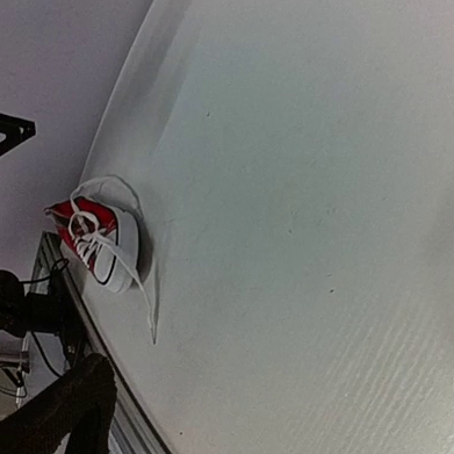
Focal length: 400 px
(1) Give the along-axis distance from the fingertip plane to the shoe seen at (100, 232). Answer in cm.
Solution: 30.2
(2) left or right to line up w/ the shoe seen at (100, 232)?
Solution: left
